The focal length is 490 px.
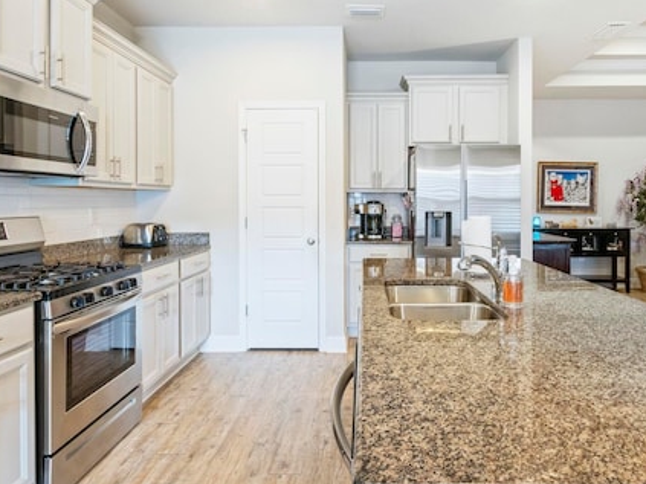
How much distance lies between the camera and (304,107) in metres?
3.99

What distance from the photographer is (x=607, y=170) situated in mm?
6484

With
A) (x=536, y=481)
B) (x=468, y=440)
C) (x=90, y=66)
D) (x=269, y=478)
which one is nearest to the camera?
(x=536, y=481)

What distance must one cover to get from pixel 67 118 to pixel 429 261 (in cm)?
207

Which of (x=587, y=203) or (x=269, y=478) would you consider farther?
(x=587, y=203)

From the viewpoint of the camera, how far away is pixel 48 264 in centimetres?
274

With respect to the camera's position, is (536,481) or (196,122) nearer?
(536,481)

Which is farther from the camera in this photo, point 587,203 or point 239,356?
point 587,203

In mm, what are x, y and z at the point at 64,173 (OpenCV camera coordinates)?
(-1302, -354, 2558)

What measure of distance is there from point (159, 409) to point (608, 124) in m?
6.50

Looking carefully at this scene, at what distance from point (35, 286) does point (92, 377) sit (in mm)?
545

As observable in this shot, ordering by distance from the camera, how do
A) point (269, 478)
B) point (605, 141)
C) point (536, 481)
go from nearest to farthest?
point (536, 481) → point (269, 478) → point (605, 141)

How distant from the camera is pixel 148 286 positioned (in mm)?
2961

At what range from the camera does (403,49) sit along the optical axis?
14.6ft

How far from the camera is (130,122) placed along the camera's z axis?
339cm

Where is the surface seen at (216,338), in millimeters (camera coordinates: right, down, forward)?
(-872, 785, 4177)

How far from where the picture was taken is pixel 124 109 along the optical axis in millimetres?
3308

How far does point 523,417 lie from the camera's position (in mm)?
778

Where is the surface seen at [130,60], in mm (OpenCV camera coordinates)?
(-1296, -1234, 3343)

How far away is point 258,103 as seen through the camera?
13.1 ft

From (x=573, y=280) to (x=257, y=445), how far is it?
1758 millimetres

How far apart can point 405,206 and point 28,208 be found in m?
3.26

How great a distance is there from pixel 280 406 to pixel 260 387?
0.37m
